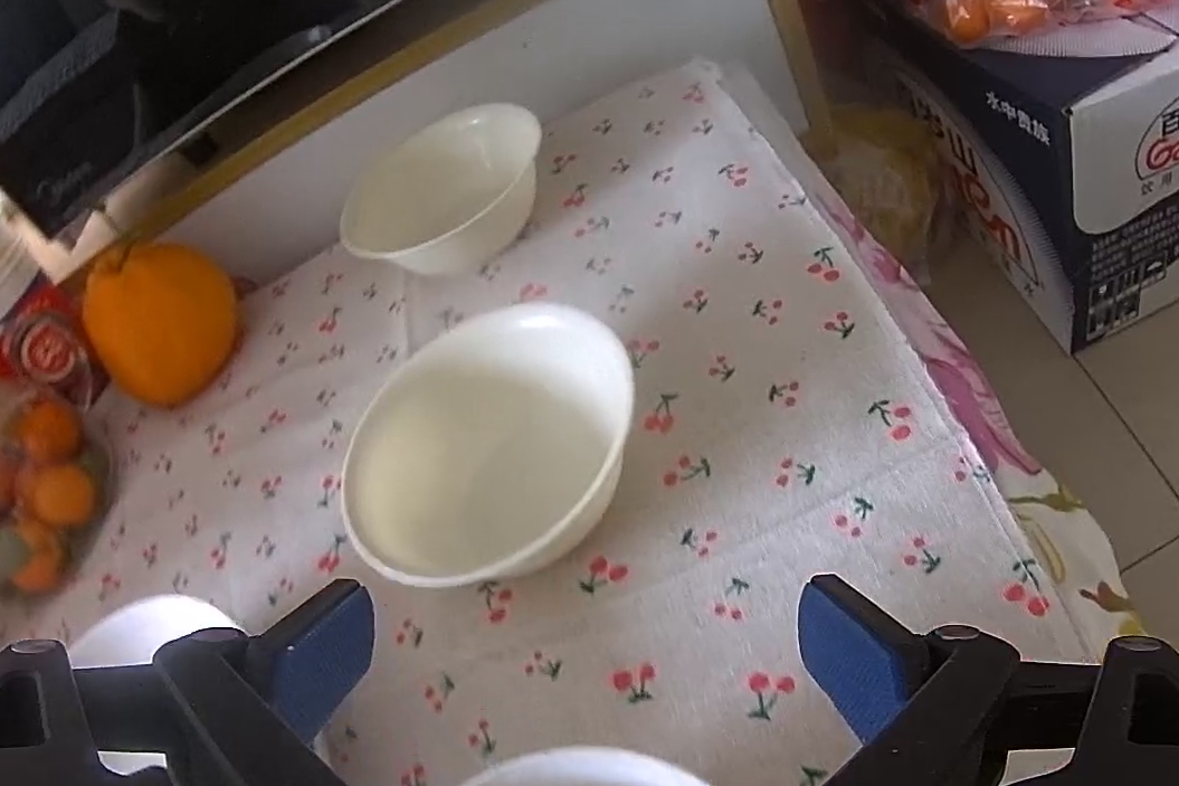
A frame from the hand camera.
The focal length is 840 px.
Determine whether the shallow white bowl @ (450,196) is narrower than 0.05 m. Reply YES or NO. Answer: NO
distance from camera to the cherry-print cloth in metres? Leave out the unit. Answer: 0.276
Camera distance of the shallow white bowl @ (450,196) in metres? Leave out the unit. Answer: 0.446
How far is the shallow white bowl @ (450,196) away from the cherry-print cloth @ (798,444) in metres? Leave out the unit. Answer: 0.257
